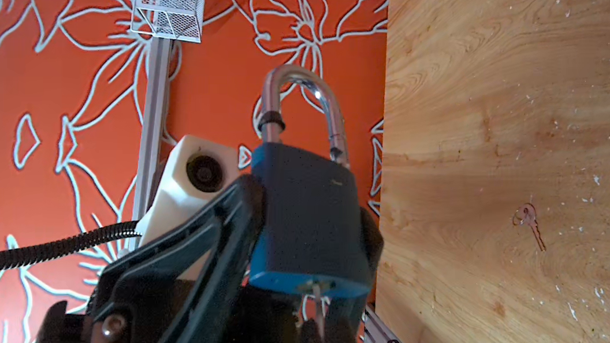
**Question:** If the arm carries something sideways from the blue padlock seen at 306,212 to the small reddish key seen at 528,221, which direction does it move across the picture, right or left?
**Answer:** right

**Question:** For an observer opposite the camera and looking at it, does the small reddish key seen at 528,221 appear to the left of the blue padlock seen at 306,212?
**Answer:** yes

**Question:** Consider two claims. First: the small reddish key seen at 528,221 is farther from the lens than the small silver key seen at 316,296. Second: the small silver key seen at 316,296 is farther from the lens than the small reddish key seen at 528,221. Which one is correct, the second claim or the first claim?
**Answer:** the first claim

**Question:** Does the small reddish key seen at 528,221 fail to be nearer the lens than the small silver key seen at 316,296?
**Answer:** yes

